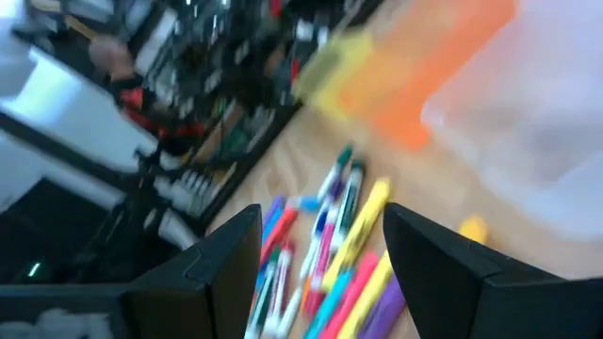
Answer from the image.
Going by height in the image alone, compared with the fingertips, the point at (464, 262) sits lower.
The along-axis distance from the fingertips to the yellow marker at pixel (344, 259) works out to 15.5 cm.
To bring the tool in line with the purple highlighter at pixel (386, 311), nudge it right.
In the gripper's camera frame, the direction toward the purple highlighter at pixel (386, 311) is down.
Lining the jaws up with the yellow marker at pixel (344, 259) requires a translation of 3.4 cm right and 13.5 cm down.
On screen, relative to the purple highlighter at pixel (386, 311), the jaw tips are higher.
